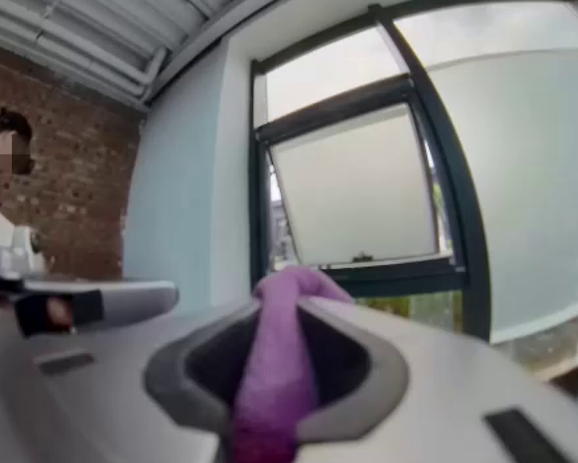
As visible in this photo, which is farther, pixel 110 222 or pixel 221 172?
pixel 110 222

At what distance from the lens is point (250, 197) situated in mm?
980

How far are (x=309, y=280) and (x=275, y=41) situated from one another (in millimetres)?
1557

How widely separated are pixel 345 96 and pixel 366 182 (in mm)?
431

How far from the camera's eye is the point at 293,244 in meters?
1.217

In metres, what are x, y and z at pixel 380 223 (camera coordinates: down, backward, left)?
(-0.033, -0.982, -0.471)

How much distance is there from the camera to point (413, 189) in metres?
0.867

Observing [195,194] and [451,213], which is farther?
[195,194]

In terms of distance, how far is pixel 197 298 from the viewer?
755 millimetres

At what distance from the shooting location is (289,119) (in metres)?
0.923

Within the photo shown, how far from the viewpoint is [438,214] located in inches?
33.19

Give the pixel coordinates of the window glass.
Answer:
(359, 194)

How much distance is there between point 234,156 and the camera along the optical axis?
907 mm

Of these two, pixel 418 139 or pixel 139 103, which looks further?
pixel 139 103

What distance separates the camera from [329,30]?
2.956ft

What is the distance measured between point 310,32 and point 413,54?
73.4 cm

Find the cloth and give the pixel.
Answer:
(276, 379)

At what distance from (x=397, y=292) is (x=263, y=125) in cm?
102.8

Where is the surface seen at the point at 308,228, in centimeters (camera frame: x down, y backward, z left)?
(-1.4, -116.6, -11.2)
